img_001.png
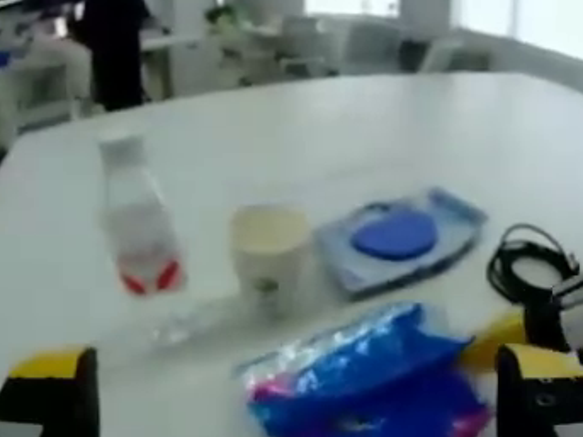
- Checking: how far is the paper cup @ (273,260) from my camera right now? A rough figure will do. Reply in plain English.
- The paper cup @ (273,260) appears at a camera distance of 263 mm.
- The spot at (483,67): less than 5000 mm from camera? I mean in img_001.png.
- Yes.
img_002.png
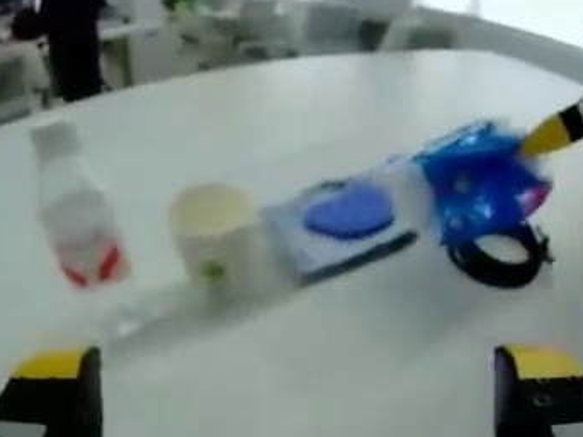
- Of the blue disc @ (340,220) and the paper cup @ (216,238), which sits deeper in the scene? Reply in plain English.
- Depth comparison of the blue disc @ (340,220) and the paper cup @ (216,238): the farther is the blue disc.
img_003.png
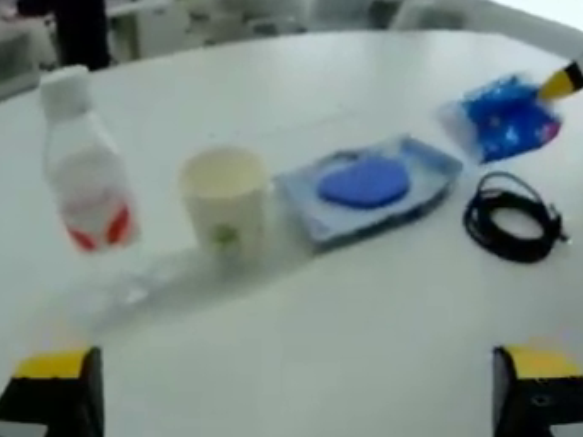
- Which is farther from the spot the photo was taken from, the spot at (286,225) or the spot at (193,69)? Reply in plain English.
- Measured from the camera, the farther of the spot at (286,225) and the spot at (193,69) is the spot at (193,69).
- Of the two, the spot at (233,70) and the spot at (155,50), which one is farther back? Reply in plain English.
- When the spot at (233,70) and the spot at (155,50) are compared by camera distance, the farther is the spot at (155,50).
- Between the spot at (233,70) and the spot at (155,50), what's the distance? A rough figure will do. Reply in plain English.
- The distance from the spot at (233,70) to the spot at (155,50) is 2406 mm.
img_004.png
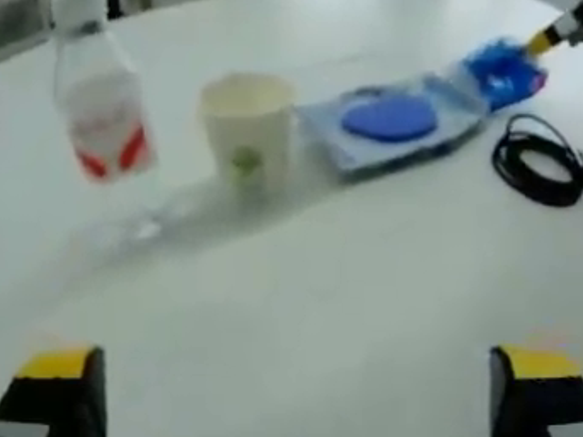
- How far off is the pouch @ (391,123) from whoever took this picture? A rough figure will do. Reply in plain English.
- The pouch @ (391,123) is at a depth of 331 mm.
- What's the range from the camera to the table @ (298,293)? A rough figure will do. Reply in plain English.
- In camera coordinates, the table @ (298,293) has a depth of 217 mm.
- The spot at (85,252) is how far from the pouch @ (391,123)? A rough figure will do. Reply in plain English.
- The distance of the pouch @ (391,123) from the spot at (85,252) is about 292 mm.
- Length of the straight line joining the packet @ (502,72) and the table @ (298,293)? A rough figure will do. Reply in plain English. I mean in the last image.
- The packet @ (502,72) and the table @ (298,293) sit about 383 mm from each other.
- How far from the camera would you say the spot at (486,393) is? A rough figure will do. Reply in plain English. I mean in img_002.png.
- The spot at (486,393) appears at a camera distance of 212 mm.
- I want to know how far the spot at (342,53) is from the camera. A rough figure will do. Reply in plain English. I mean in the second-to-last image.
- The camera is separated from the spot at (342,53) by 865 mm.
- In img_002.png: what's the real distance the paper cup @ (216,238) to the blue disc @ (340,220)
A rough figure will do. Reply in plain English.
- The distance of the paper cup @ (216,238) from the blue disc @ (340,220) is about 159 mm.
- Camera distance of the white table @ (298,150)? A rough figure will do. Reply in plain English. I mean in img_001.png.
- The white table @ (298,150) has a depth from the camera of 614 mm.
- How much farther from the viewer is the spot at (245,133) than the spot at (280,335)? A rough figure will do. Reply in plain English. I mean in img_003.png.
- Relative to the camera, the spot at (245,133) is deeper than the spot at (280,335) by 240 mm.
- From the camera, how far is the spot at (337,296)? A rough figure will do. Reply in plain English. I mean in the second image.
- The spot at (337,296) sits 298 mm from the camera.
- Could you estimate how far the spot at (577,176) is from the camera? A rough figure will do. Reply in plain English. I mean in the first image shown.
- The range from the camera to the spot at (577,176) is 538 mm.
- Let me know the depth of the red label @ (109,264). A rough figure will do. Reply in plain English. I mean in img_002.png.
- The distance from the camera to the red label @ (109,264) comes out to 217 mm.
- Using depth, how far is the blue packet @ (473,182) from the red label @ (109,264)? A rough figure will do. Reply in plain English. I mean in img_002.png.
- distance from the blue packet @ (473,182) to the red label @ (109,264) is roughly 270 mm
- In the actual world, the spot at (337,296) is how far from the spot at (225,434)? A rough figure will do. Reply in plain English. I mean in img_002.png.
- distance from the spot at (337,296) to the spot at (225,434) is roughly 147 mm
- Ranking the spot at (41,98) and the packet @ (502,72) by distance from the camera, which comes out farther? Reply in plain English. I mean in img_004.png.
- Between the spot at (41,98) and the packet @ (502,72), the more distant from the lens is the spot at (41,98).
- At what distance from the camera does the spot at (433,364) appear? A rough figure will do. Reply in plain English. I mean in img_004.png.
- In camera coordinates, the spot at (433,364) has a depth of 180 mm.
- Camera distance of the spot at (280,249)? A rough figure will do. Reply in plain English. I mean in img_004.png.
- Relative to the camera, the spot at (280,249) sits at a depth of 241 mm.
